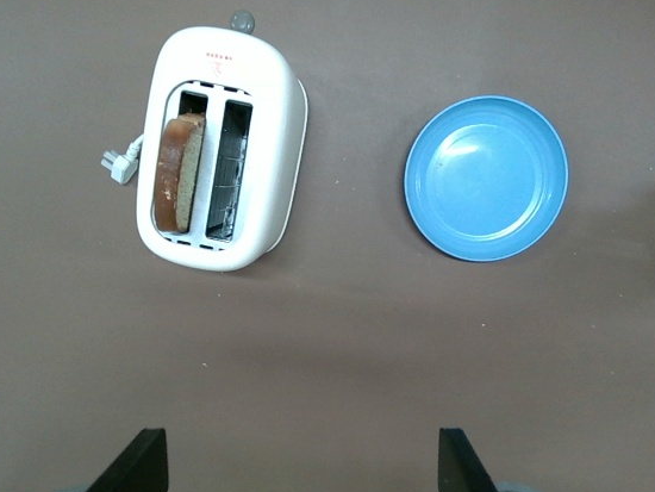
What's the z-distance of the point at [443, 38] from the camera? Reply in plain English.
The depth is 559 millimetres.
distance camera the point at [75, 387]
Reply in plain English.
The point at [75, 387] sits about 636 millimetres away.
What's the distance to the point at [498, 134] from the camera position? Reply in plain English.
About 562 millimetres.
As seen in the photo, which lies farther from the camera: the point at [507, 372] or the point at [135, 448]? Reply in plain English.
Looks like the point at [507, 372].
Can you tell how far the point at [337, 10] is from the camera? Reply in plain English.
558 millimetres or so.
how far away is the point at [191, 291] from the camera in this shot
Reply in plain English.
That's 611 millimetres.
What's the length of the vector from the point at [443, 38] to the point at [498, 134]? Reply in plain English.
That's roughly 132 millimetres.
